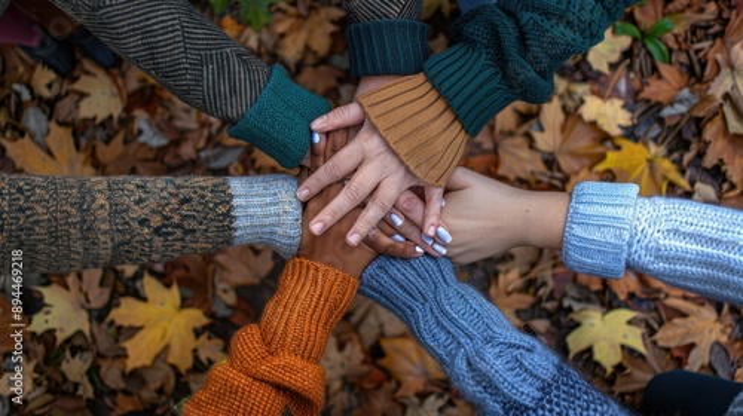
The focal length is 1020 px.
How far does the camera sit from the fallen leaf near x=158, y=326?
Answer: 1101 millimeters from the camera.
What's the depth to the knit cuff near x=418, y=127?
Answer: Depth: 881 millimeters.
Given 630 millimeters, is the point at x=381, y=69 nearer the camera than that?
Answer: no
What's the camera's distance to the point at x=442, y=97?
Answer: Estimated at 890 millimeters.
